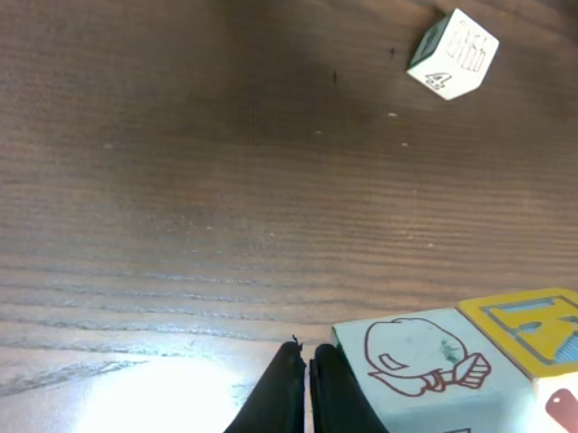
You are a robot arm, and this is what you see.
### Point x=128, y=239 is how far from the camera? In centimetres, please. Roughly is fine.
20 cm

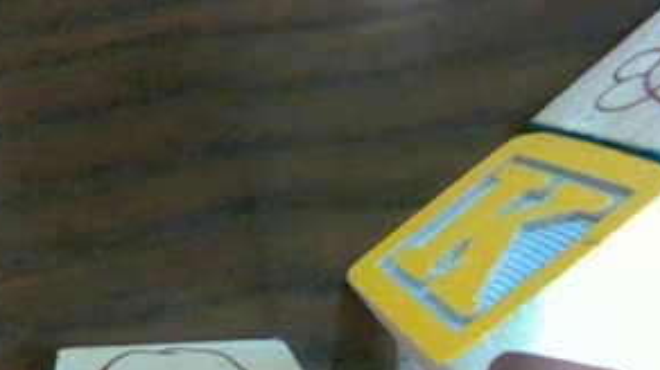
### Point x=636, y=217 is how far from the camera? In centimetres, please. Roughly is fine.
8 cm

